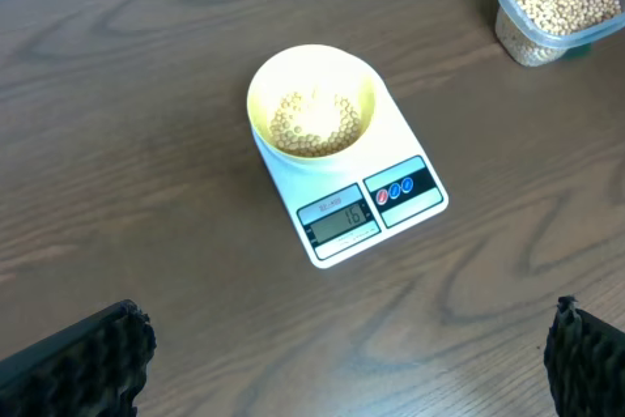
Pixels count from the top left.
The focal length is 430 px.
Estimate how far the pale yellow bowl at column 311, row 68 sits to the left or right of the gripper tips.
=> I need to move sideways to line up with the pale yellow bowl, and the move is 42 mm to the left.
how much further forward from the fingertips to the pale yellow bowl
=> Ignoring sideways offset, the pale yellow bowl is ahead of the fingertips along the approach axis by 358 mm.
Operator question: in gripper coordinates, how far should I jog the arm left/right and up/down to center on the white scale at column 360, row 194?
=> The alignment correction needed for the white scale at column 360, row 194 in the gripper's own frame is 7 mm to the right and 125 mm down.
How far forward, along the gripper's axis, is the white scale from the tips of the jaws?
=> The axial distance from the jaws to the white scale is 305 mm.
